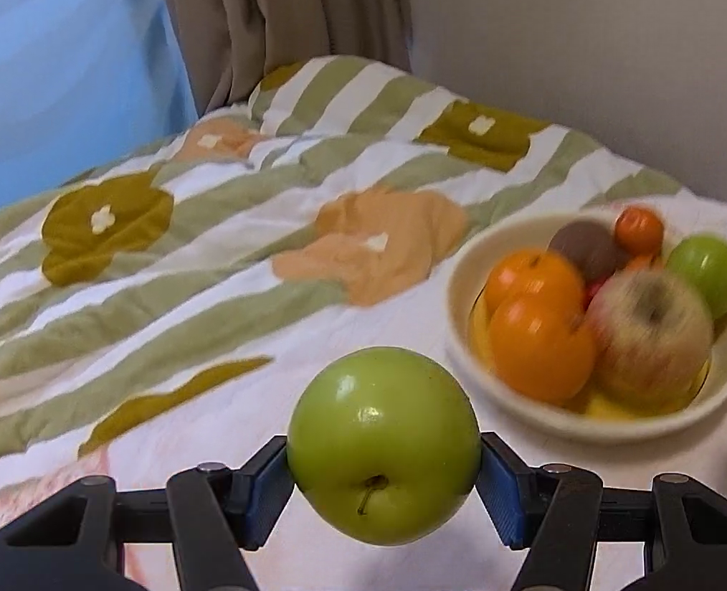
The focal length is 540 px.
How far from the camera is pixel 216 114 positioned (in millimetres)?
1190

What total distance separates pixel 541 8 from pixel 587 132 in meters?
0.298

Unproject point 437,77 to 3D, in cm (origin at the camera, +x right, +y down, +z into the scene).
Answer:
(20.3, -61.5, 141.5)

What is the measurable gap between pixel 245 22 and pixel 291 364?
999 mm

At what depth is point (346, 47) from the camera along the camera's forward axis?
1.362m

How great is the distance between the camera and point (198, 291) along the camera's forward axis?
0.704 metres

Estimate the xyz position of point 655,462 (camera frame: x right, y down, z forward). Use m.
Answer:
(0.157, 0.088, 0.248)

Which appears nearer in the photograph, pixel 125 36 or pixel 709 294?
pixel 709 294

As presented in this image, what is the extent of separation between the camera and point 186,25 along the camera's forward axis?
1.094 meters

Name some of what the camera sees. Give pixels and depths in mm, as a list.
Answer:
- striped floral quilt (145,273): 740 mm
- green apple (383,445): 119 mm

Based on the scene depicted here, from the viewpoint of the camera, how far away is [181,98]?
1331mm

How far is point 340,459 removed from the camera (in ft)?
0.395

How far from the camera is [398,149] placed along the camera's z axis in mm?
866

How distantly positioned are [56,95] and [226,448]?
48.95 inches

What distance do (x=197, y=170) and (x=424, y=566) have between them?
0.774m

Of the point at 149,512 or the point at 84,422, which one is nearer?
the point at 149,512

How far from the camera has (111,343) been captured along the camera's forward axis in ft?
2.169

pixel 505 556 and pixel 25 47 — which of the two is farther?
pixel 25 47
